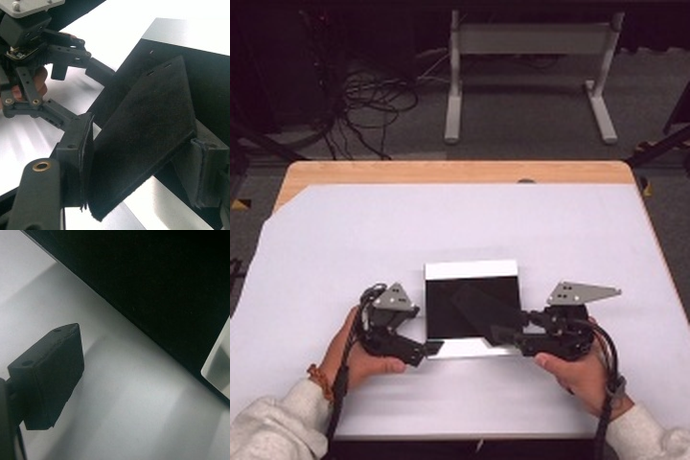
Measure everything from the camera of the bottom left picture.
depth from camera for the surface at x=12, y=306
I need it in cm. About 11.9 cm.
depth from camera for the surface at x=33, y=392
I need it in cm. About 6.5 cm.
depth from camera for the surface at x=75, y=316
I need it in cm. About 11.7 cm.
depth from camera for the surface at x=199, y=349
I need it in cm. About 10.6 cm.
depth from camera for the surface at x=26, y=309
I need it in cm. About 11.8 cm.
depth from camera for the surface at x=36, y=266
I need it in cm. About 13.1 cm.
